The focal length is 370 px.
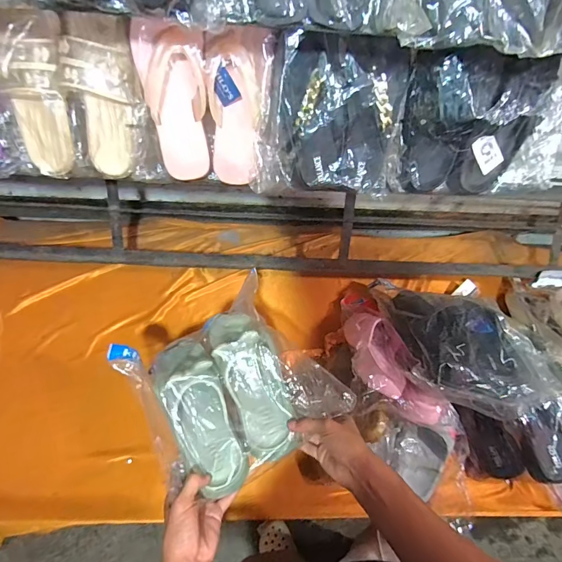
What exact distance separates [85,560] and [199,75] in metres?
1.411

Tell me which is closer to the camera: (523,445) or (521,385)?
(521,385)

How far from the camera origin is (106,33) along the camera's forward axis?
497mm

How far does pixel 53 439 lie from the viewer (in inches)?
28.02

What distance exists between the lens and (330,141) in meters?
0.570

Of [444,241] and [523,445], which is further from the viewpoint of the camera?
[444,241]

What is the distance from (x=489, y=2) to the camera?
40.0cm

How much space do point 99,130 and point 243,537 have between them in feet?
4.226

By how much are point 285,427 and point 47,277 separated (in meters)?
0.696

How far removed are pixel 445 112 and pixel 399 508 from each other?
1.704 feet

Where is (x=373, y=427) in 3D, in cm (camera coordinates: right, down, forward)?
(16.1, 25.4, 64.6)

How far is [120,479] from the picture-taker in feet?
2.267

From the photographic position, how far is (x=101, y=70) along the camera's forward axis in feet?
1.640

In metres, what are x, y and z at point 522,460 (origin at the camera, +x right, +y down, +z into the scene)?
(0.441, 0.327, 0.678)

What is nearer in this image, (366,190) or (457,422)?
(366,190)

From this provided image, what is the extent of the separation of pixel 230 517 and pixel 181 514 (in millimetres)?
259

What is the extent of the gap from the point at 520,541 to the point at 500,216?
1.078 metres

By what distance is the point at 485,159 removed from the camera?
59.4 cm

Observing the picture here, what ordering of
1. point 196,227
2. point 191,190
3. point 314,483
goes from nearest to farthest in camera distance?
point 314,483
point 196,227
point 191,190

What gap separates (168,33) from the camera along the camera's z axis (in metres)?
0.485

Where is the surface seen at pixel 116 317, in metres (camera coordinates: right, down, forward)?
(-0.374, 0.083, 0.846)

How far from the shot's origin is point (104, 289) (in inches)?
34.42

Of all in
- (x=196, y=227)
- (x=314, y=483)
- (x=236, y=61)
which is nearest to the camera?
(x=236, y=61)
